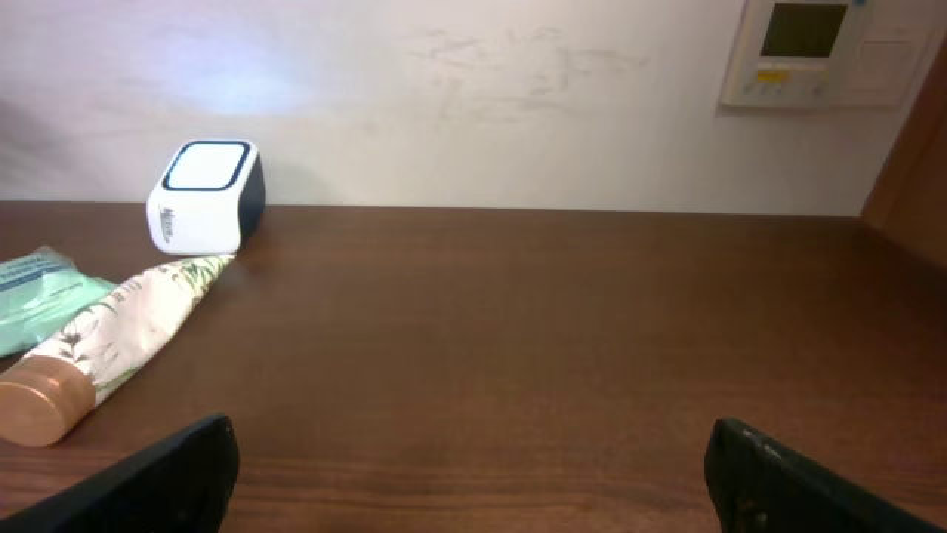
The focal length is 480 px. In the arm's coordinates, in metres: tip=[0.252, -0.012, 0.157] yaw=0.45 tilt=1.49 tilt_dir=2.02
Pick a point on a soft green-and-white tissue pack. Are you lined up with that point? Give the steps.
Soft green-and-white tissue pack: at (48, 290)
Where the gripper would land if it went straight down: below the image
Gap right in the image ≈ -0.324 m
Gap up in the image ≈ 0.241 m
Image right, in the arm's axes = (cos(yaw), sin(yaw)) = (cos(0.45), sin(0.45)) = (0.900, 0.435)
Image up, in the arm's axes = (-sin(yaw), cos(yaw)) = (-0.435, 0.900)
Move = gap right * image right + gap up * image up = -0.324 * (0.900, 0.435) + 0.241 * (-0.435, 0.900) = (-0.396, 0.076) m
Goal = tip + move = (0.252, -0.012) + (-0.396, 0.076) = (-0.144, 0.064) m
Length of the move = sqrt((-0.396)^2 + 0.076^2) = 0.403 m
Lined up (within 0.02 m)? 0.403 >= 0.02, so no
